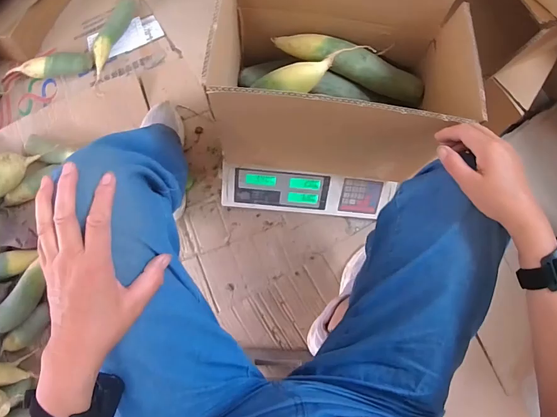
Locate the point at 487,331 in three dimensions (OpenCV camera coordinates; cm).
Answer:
(47.7, 28.4, 75.9)

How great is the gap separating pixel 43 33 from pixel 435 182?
101.9cm

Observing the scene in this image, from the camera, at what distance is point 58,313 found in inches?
10.63

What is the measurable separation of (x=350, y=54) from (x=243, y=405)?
519mm

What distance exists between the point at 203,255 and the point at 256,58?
0.390 m

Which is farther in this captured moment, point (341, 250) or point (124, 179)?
point (341, 250)

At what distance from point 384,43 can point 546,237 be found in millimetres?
413

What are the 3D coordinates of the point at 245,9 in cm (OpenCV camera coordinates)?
(-4.9, -30.7, 54.1)

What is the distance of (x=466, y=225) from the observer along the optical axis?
0.358m

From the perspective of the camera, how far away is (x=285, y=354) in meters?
0.725

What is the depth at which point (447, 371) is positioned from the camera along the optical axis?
0.383m

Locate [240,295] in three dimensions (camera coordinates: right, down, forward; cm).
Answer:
(-7.2, 16.9, 73.5)

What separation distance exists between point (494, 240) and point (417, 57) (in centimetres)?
37.9

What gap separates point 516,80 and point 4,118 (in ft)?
3.911

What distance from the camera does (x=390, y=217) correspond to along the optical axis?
438 millimetres

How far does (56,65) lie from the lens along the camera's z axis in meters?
0.776

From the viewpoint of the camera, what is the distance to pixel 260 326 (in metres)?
0.725

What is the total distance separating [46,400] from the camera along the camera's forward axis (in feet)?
0.821

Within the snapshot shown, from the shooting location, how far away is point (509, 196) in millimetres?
328
